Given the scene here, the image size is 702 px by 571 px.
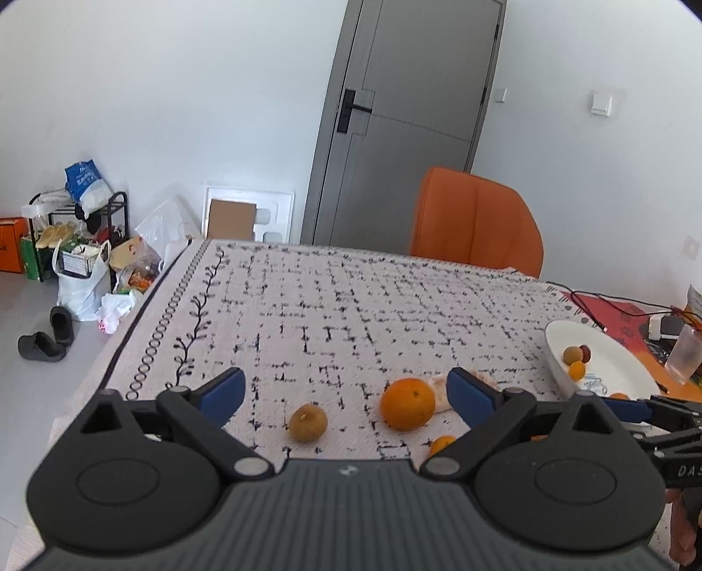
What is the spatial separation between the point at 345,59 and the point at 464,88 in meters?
0.681

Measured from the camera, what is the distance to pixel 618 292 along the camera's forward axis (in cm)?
80.3

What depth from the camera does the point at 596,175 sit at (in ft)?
2.883

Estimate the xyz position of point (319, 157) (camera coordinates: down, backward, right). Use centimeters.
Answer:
(-68.7, -154.9, -14.6)

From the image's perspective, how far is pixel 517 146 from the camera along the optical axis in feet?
4.301

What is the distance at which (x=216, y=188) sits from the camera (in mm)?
1520

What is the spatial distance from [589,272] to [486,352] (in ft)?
3.041

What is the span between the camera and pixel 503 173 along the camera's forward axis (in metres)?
1.429

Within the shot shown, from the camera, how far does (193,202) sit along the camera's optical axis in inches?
60.46

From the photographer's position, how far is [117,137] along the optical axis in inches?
49.31

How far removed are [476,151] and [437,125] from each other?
288mm

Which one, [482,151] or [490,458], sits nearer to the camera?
[490,458]

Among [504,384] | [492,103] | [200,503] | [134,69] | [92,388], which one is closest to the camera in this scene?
[200,503]

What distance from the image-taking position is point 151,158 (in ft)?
4.485

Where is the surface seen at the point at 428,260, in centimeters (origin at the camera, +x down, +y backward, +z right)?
(-5.7, -56.3, 14.1)

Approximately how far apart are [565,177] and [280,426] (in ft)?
4.445

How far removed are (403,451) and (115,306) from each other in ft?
4.483

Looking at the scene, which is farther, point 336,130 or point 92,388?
point 336,130

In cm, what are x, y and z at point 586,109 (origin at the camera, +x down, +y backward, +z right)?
(-72.3, -87.3, 94.0)

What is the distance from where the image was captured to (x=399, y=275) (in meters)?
0.484

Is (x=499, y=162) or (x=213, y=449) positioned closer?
(x=213, y=449)

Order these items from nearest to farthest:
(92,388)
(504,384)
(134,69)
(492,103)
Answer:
(92,388) < (504,384) < (134,69) < (492,103)

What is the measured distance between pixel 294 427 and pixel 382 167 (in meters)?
1.634
